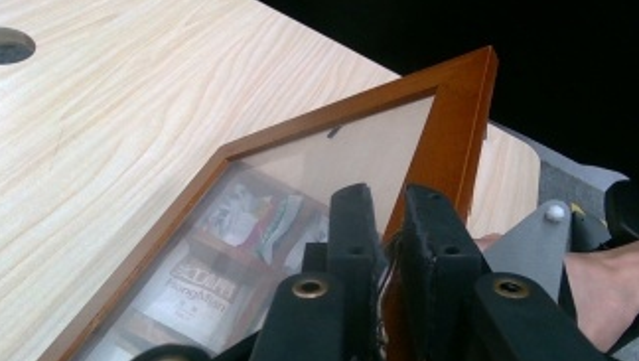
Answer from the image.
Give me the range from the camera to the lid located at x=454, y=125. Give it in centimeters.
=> 17.1 centimeters
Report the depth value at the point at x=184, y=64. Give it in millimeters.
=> 435 millimeters
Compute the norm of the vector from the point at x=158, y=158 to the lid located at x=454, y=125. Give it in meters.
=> 0.263 meters
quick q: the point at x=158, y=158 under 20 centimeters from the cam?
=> no
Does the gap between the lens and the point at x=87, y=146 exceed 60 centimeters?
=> no
